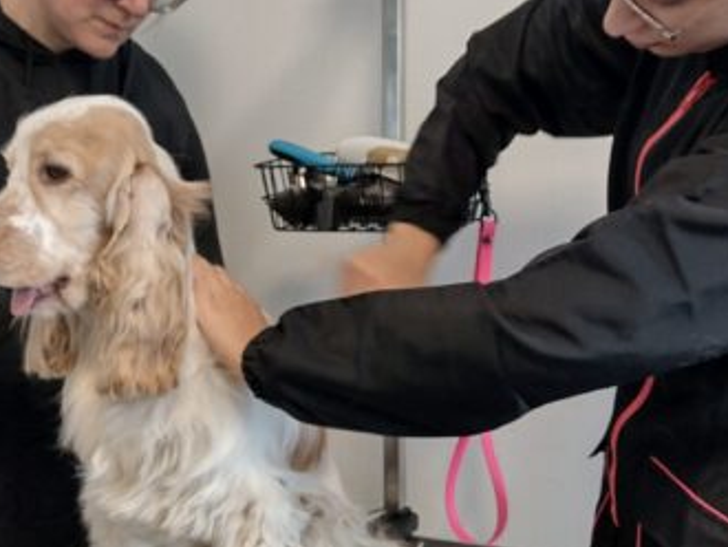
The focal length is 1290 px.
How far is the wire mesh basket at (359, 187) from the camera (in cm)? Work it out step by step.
Edge pixels: (261, 189), (488, 189)
Physical size ≈ 28.4 cm
Size in pixels = 488 - 261 = 227 px
Depth = focal length * physical size / size in pixels = 1290 * 28.4 / 227 = 161.4 cm
